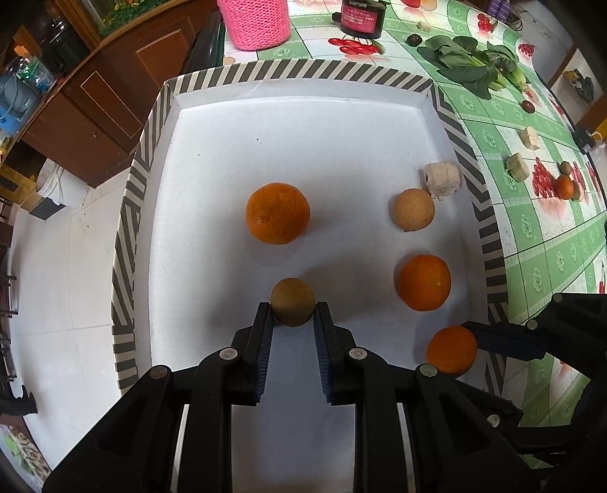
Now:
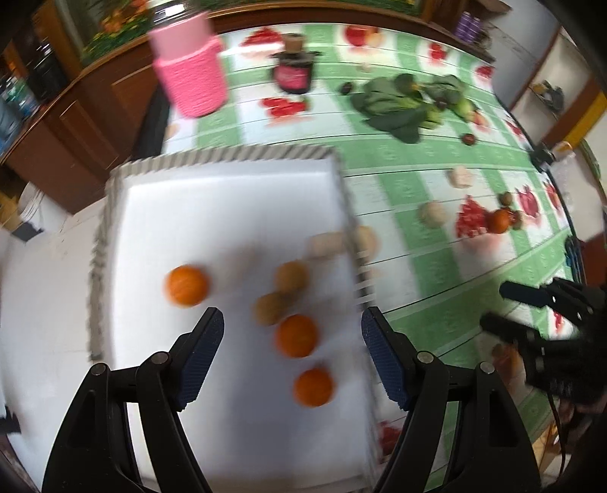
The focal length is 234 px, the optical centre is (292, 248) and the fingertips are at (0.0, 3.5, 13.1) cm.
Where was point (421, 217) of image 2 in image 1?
[507, 168]
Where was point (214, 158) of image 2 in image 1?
[301, 72]
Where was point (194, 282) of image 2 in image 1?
[294, 203]
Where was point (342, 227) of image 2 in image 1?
[451, 161]
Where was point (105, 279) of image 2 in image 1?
[144, 212]
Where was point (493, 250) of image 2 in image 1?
[561, 215]
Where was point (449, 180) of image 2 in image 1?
[520, 140]
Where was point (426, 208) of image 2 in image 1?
[509, 160]
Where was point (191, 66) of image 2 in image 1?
out of view
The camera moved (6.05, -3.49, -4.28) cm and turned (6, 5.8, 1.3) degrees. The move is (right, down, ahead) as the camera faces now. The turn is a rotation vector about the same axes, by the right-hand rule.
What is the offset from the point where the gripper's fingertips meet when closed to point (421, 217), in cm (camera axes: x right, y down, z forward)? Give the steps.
Match in image 1: (507, 168)
Lens distortion: too large to triangulate
Depth ≈ 21.7 cm
Right of the camera ≈ 13.5 cm
Down from the camera ≈ -3.3 cm
From the fingertips = (right, down, depth) - fingertips = (13.5, -3.3, 21.7) - (0.0, 3.5, 13.1) = (13.5, -6.8, 8.6) cm
Between the fingers? no
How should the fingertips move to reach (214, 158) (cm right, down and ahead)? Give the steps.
Match in image 1: (301, 72)
Lens distortion: too large to triangulate
Depth ≈ 19.7 cm
Right of the camera ≈ -7.2 cm
Down from the camera ≈ -8.4 cm
From the fingertips = (right, down, depth) - fingertips = (-7.2, -8.4, 19.7) - (0.0, 3.5, 13.1) = (-7.2, -11.9, 6.6) cm
Between the fingers? no
